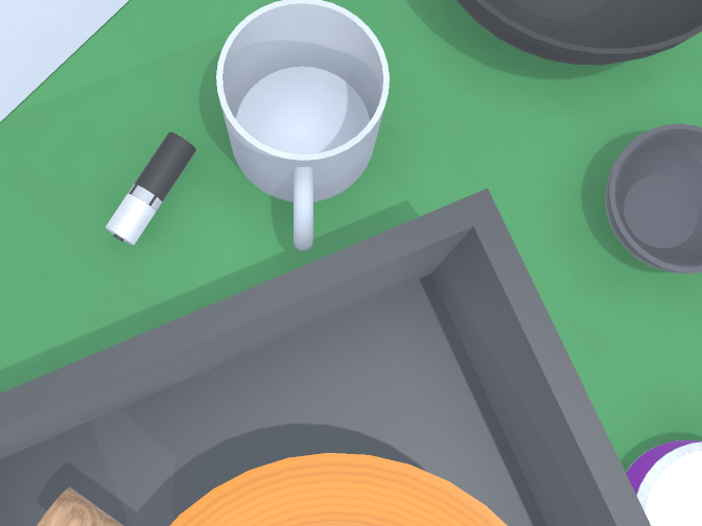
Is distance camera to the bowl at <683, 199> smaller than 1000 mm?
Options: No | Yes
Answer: Yes
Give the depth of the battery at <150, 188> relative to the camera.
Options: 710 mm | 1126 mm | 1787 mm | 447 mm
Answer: 447 mm
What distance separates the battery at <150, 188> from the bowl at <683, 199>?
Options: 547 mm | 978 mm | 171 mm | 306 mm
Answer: 306 mm
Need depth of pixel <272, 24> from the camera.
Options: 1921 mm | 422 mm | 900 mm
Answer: 422 mm
